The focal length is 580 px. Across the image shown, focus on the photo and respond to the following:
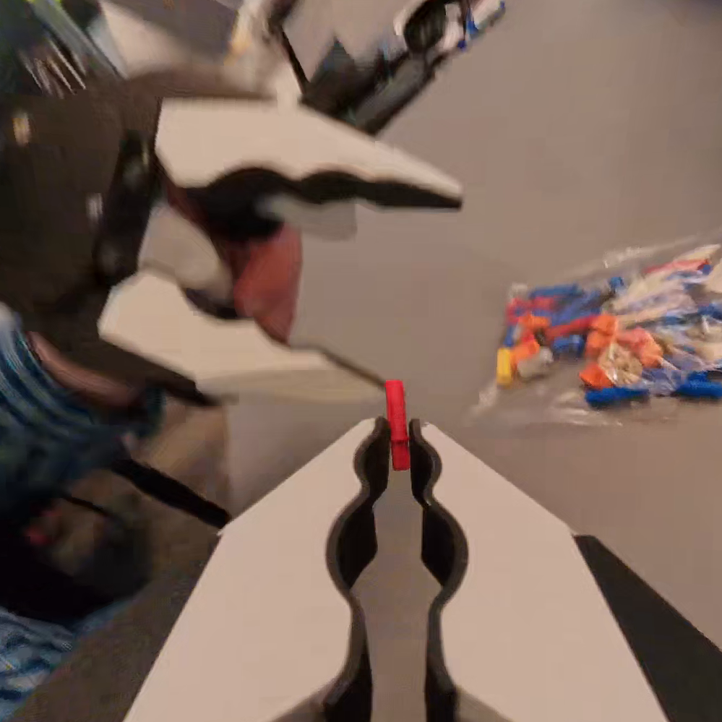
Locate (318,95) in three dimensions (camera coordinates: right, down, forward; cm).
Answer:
(-4.0, -26.9, 69.7)

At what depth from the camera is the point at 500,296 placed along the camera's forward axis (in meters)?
0.320

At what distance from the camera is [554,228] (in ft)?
1.065

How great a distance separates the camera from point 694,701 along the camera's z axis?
0.195 feet

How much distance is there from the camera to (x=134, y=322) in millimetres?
200

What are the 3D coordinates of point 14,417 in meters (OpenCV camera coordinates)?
(-0.191, 0.036, 0.338)

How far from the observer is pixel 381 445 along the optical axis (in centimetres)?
12.2

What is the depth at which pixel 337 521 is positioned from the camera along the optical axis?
94mm

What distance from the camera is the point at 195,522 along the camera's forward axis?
1.822m

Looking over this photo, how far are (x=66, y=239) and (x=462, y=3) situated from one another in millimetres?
552

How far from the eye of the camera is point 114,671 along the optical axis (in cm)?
6.8

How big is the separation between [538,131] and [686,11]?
9.5 cm

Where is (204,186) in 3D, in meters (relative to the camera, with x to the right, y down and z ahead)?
(-0.048, -0.052, 0.206)

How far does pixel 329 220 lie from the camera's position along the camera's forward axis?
0.763 ft
